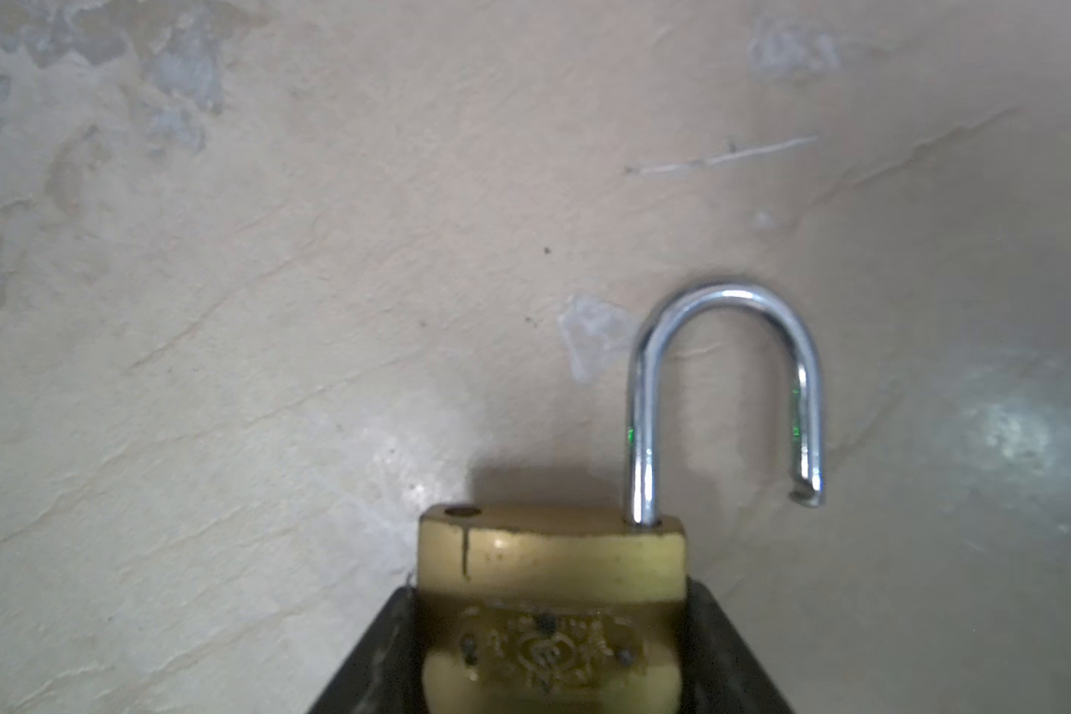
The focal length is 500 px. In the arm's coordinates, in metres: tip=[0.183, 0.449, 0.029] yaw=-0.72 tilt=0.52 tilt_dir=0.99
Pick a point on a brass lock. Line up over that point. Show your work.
Brass lock: at (548, 588)
Spot straight below the gripper: (542, 622)
Offset right in the image: about 0.001 m
Offset up in the image: about 0.012 m
Image right, in the arm's axes = (cos(yaw), sin(yaw)) = (cos(-0.72), sin(-0.72)) = (0.752, -0.659)
Image up, in the arm's axes = (-sin(yaw), cos(yaw)) = (0.659, 0.752)
Move = offset right * image right + offset up * image up = 0.001 * (0.752, -0.659) + 0.012 * (0.659, 0.752) = (0.009, 0.008) m
Goal = tip + move = (0.183, 0.449) + (0.009, 0.008) = (0.192, 0.457) m
Length of the move = sqrt(0.009^2 + 0.008^2) = 0.012 m
Already lined up (within 0.02 m)? 0.012 < 0.02, so yes
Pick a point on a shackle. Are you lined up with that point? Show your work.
Shackle: at (707, 296)
Spot straight below the gripper: (542, 622)
Offset right in the image: about 0.034 m
Offset up in the image: about 0.059 m
Image right, in the arm's axes = (cos(yaw), sin(yaw)) = (cos(-0.72), sin(-0.72)) = (0.752, -0.659)
Image up, in the arm's axes = (-sin(yaw), cos(yaw)) = (0.659, 0.752)
Move = offset right * image right + offset up * image up = 0.034 * (0.752, -0.659) + 0.059 * (0.659, 0.752) = (0.064, 0.022) m
Goal = tip + move = (0.183, 0.449) + (0.064, 0.022) = (0.247, 0.471) m
Length of the move = sqrt(0.064^2 + 0.022^2) = 0.068 m
Lined up (within 0.02 m)? 0.068 >= 0.02, so no
